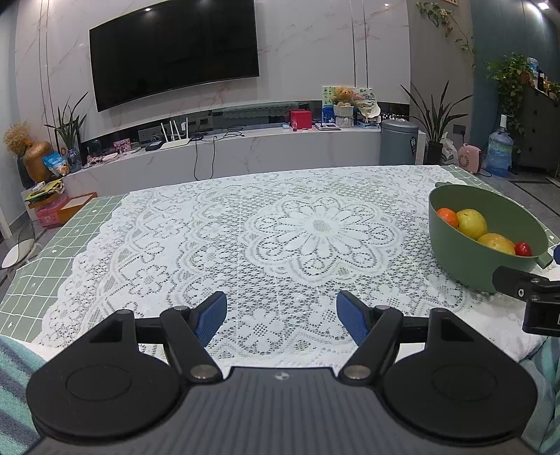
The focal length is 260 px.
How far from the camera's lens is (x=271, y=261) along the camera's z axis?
35.5cm

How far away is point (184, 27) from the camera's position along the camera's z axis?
1234mm

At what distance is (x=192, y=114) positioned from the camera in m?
1.663

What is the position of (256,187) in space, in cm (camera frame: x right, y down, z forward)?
(-5.6, -10.5, 58.2)

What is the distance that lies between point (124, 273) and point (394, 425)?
40.4 centimetres

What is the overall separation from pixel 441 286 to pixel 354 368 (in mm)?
290

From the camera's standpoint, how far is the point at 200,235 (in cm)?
42.1

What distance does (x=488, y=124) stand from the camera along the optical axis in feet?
5.978

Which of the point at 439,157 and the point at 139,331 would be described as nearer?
the point at 139,331

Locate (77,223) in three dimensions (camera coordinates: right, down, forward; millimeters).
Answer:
(-518, -27, 514)

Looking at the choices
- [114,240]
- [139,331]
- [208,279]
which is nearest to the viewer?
[139,331]

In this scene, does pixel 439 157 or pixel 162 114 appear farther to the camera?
pixel 439 157

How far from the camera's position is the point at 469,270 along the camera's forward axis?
246mm

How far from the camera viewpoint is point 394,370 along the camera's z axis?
0.187 ft

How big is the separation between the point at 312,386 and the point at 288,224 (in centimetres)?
38.3

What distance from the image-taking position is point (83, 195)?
1590 mm

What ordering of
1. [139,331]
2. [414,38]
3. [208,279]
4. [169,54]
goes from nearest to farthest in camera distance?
[139,331] < [208,279] < [169,54] < [414,38]

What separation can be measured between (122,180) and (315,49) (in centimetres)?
166.2

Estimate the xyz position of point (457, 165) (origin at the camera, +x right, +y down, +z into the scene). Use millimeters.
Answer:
(1514, -588, 1811)

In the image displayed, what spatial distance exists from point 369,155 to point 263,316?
1.680 metres

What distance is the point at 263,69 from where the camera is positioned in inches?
61.03

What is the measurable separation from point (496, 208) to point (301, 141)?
1.422 meters

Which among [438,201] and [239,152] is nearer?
[438,201]
